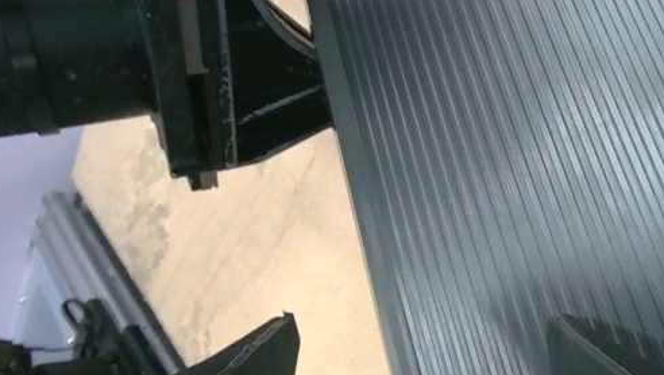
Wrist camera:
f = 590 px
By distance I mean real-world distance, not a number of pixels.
Euclidean distance the spot at pixel [359, 265] to the spot at pixel [612, 345]	0.245 meters
the spot at pixel [192, 50] camera range	0.206 meters
the spot at pixel [462, 6] distance from viewpoint	0.169 meters
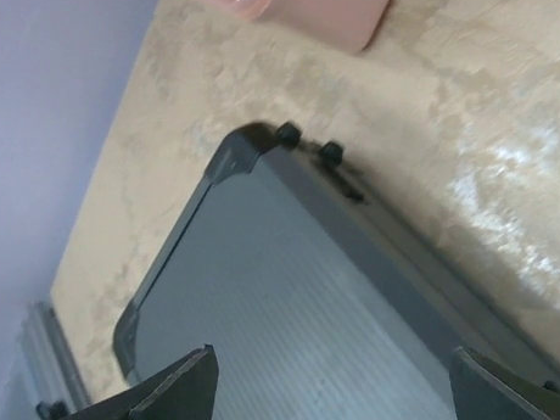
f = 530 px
Euclidean distance the spot at pixel [68, 298] to the spot at pixel [464, 387]	0.740 meters
the spot at pixel [471, 258] camera range	0.310 meters
the spot at pixel [464, 387] distance from viewpoint	0.123 meters
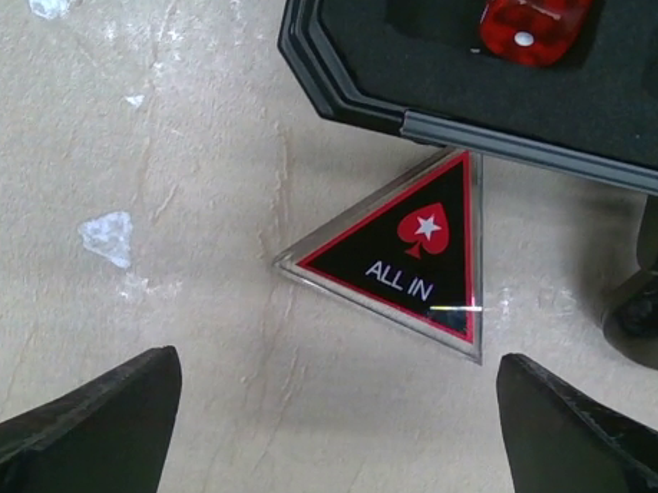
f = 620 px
Euclidean distance the spot at pixel [350, 268] to the spot at pixel [63, 197]	0.087 meters
the spot at pixel [347, 416] camera range	0.204 meters
the spot at pixel [337, 139] distance from viewpoint	0.176 meters
